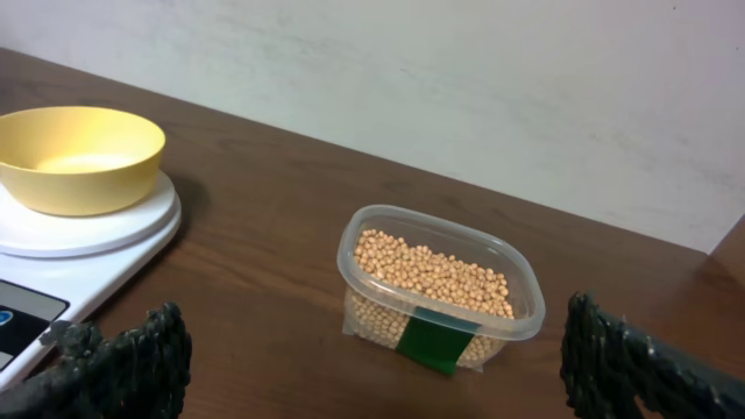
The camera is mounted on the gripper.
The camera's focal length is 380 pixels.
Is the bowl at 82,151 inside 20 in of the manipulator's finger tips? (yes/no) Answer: Yes
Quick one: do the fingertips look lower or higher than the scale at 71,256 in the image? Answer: Lower
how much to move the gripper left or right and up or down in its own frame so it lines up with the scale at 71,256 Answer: Left 8.3 in, down 2.8 in
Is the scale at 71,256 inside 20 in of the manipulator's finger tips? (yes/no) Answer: Yes
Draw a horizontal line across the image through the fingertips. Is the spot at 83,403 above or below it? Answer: Below
